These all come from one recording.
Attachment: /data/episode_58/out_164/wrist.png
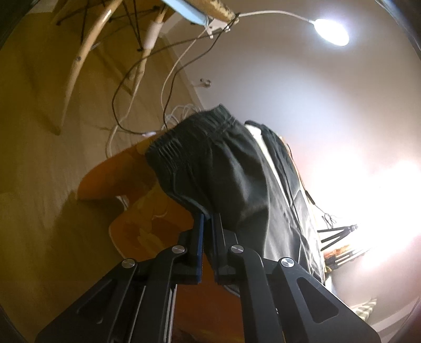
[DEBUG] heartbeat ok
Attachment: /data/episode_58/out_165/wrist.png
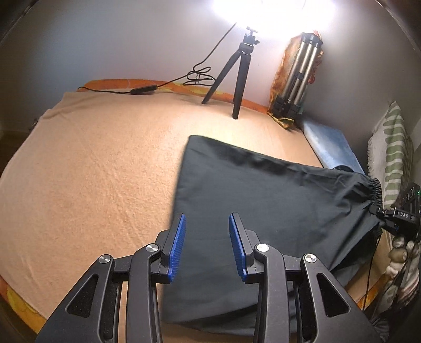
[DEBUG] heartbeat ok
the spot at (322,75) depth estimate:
35.0 cm
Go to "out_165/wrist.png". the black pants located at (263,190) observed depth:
22.4 cm
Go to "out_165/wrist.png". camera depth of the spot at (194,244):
16.0 cm
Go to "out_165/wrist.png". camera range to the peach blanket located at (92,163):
18.4 cm
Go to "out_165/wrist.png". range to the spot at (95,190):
16.5 cm
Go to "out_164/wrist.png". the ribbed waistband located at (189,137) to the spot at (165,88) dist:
71.9 cm
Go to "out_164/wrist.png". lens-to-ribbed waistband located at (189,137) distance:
13.0 cm
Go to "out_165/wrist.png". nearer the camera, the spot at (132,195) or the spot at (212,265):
The spot at (212,265)
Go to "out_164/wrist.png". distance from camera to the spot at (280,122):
62.5 cm
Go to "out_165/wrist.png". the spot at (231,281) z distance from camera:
13.6 cm
